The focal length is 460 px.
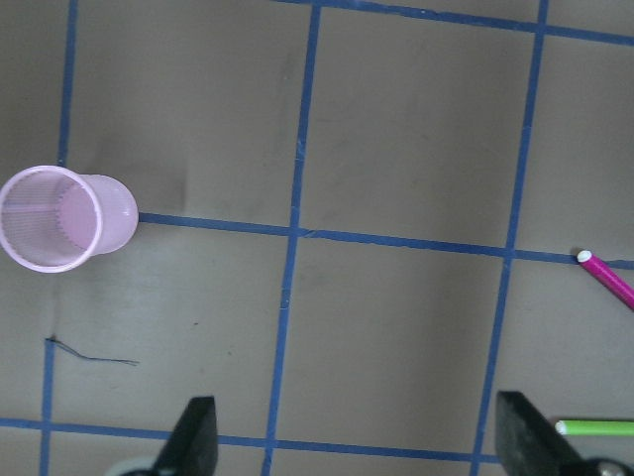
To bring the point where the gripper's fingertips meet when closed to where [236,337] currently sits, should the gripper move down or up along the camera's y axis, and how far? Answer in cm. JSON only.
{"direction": "down", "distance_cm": 5.1}

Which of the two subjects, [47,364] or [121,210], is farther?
[47,364]

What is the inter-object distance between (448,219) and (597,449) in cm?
32.5

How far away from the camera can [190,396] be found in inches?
19.90

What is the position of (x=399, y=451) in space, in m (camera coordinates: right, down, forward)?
(0.091, 0.242, 0.522)

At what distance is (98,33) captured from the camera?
46.2 centimetres

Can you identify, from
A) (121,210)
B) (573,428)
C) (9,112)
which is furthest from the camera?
(573,428)

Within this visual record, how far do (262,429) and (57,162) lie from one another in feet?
1.178

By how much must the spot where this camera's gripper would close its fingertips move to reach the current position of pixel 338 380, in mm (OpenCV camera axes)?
(10, 100, 350)

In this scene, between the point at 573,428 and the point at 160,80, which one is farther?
the point at 573,428

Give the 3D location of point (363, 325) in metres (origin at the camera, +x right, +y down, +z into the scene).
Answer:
(0.048, 0.096, 0.505)

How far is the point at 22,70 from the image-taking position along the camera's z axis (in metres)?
0.463

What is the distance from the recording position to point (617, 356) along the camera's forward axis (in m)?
0.521

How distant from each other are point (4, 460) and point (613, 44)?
79.9 cm

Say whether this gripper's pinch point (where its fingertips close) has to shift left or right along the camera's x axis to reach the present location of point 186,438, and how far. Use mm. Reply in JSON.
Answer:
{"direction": "left", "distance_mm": 46}

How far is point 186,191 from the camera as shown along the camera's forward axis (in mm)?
482

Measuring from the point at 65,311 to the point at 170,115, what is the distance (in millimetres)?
236

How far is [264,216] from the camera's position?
1.601ft

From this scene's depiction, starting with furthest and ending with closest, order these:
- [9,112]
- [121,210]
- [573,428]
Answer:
[573,428] > [9,112] > [121,210]

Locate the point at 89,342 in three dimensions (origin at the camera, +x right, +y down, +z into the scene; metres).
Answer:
(-0.247, 0.112, 0.495)

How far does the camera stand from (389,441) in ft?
1.707

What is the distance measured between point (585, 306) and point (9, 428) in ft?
2.137

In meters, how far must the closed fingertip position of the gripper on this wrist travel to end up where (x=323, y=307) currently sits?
0.342

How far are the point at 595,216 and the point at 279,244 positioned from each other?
346 millimetres

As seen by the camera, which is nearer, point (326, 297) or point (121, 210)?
point (121, 210)

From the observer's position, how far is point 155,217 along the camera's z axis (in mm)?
483

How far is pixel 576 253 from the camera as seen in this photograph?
506 millimetres
